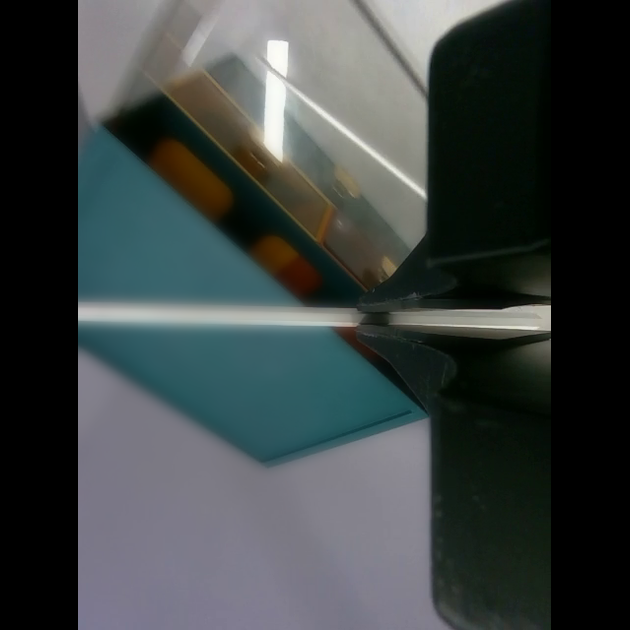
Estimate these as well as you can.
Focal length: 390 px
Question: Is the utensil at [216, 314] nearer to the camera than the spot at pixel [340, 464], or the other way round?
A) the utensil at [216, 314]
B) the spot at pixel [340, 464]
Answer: A)

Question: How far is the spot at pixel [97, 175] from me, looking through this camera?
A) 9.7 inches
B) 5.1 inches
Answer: A)

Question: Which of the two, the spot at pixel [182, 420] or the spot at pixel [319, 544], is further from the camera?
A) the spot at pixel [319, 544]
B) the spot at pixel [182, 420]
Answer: B)

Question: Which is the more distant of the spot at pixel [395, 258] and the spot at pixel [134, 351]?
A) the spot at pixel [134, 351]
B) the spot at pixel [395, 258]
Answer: B)

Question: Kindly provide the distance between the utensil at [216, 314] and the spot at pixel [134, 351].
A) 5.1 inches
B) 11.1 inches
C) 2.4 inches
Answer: B)

